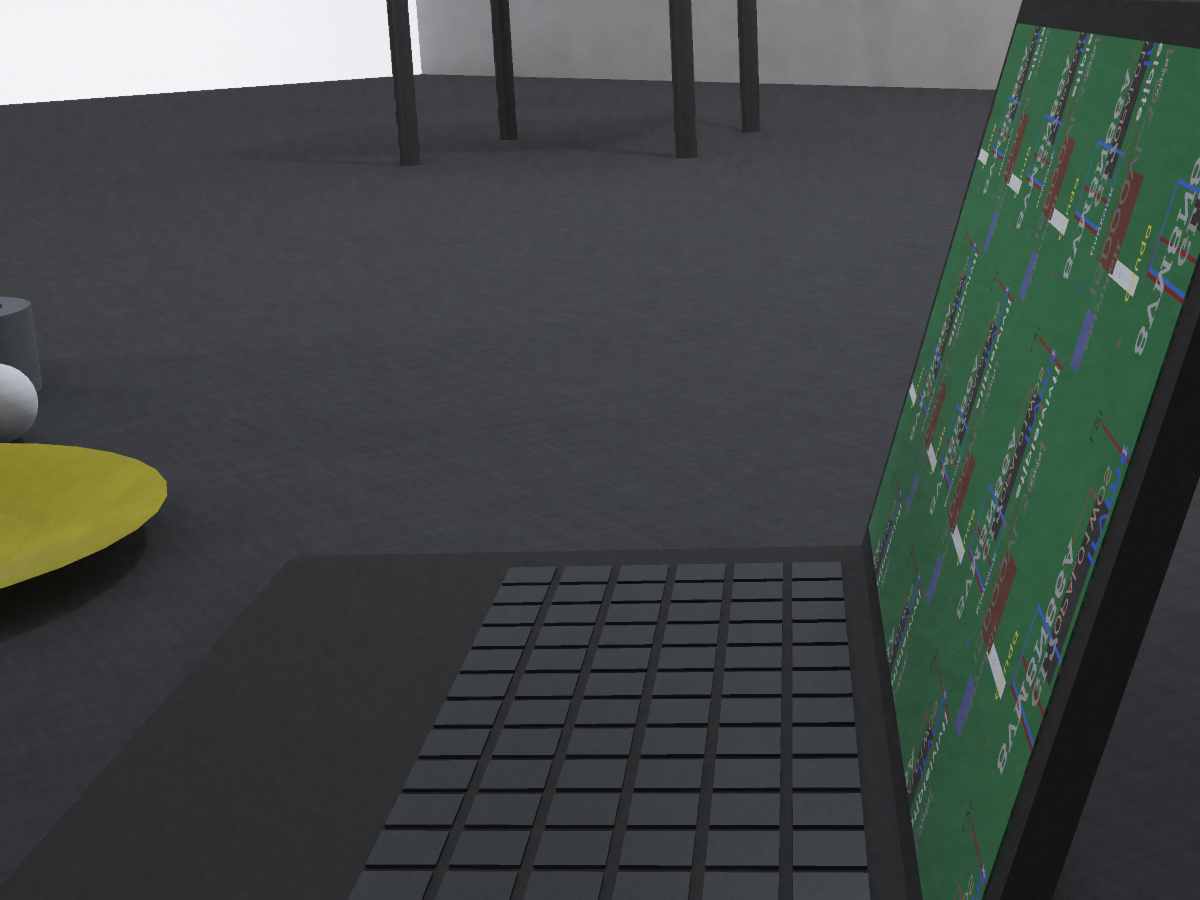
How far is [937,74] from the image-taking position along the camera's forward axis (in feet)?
10.87

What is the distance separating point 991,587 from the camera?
0.35m

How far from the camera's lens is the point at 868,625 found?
513 millimetres

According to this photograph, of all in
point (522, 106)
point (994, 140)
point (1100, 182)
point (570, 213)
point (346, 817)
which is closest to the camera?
point (1100, 182)

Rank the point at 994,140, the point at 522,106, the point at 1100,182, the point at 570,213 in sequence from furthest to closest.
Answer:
the point at 522,106 > the point at 570,213 > the point at 994,140 > the point at 1100,182

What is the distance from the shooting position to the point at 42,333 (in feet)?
3.81

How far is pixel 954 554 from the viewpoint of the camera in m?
0.40

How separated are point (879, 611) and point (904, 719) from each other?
94mm

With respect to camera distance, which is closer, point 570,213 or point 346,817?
point 346,817

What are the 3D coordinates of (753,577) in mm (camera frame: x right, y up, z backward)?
(50, -41, -558)

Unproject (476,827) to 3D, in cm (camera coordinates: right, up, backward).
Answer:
(-2.9, -8.8, -40.0)

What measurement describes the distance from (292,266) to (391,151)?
3.800 feet

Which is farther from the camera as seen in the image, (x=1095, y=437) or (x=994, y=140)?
(x=994, y=140)

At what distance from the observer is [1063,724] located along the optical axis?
27.5cm

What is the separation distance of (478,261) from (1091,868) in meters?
1.04

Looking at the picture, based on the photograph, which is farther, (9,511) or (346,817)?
(9,511)

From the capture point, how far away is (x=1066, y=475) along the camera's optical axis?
31.2 cm

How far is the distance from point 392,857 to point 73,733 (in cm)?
15.4

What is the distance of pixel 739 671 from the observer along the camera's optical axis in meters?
0.48

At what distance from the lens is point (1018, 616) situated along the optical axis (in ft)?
1.05

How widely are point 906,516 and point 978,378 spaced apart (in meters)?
0.07

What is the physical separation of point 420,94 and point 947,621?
398.1cm

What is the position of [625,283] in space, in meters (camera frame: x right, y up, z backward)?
(0.018, 0.120, -1.234)
